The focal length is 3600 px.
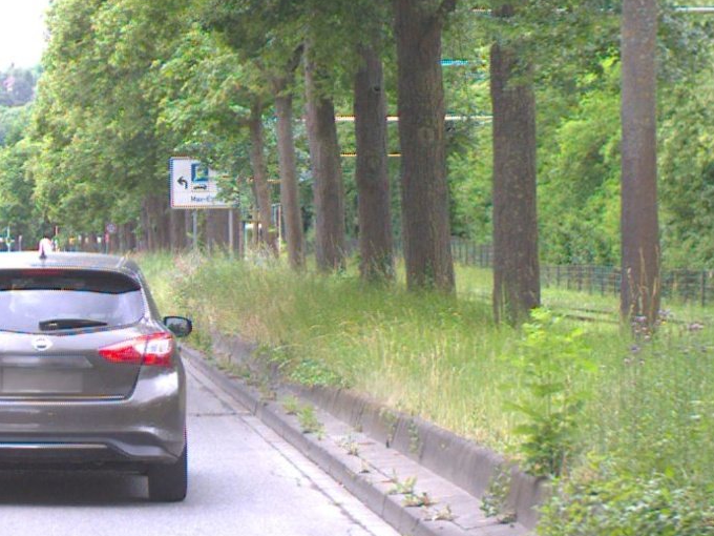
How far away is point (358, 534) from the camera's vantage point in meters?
19.4

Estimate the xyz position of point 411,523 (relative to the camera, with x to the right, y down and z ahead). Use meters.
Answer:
(0.30, 1.40, 19.89)

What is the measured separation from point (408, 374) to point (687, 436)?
526 inches

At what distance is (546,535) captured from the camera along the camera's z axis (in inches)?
681

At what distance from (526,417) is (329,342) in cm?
1543

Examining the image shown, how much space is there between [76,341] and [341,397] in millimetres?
11709

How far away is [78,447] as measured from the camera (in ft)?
67.4

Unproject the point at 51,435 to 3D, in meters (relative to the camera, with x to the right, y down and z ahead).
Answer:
(-1.74, 0.95, 20.50)

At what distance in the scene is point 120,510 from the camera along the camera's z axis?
2066 cm

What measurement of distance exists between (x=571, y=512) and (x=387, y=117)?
115 ft

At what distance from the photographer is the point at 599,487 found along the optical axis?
16.2 m

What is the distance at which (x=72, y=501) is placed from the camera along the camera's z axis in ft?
70.5

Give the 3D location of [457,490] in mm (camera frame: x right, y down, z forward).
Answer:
(570, 1252, 20492)

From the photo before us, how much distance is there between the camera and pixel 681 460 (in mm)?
14615

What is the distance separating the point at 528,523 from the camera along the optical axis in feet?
58.8

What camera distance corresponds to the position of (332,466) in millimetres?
25455
